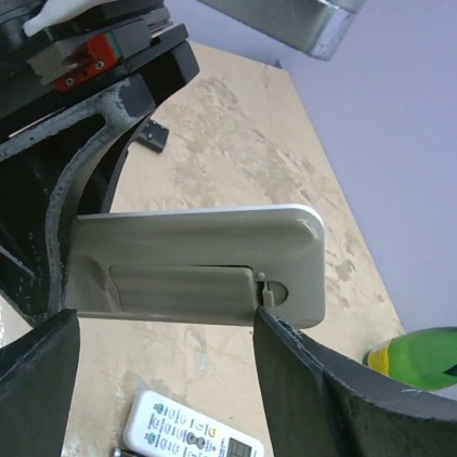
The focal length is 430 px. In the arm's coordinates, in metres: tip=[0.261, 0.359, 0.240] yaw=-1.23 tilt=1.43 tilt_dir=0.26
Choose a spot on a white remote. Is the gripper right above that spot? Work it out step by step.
White remote: pixel (167, 432)
Where the gripper would land: (28, 425)
Gap right in the picture ≈ 0.109 m
Gap up in the picture ≈ 0.001 m
Picture right, in the arm's axes = (cos(yaw), sin(yaw)) = (cos(-1.23), sin(-1.23)) = (0.334, -0.942)
Picture up, in the arm's axes = (-sin(yaw), cos(yaw)) = (0.942, 0.334)
Move = gap right * picture right + gap up * picture up = 0.109 * (0.334, -0.942) + 0.001 * (0.942, 0.334) = (0.037, -0.102) m
New position = tip + move = (0.261, 0.359) + (0.037, -0.102) = (0.298, 0.257) m
Length of the move = sqrt(0.037^2 + (-0.102)^2) = 0.109 m
Lined up (within 0.02 m)? 0.109 >= 0.02, so no
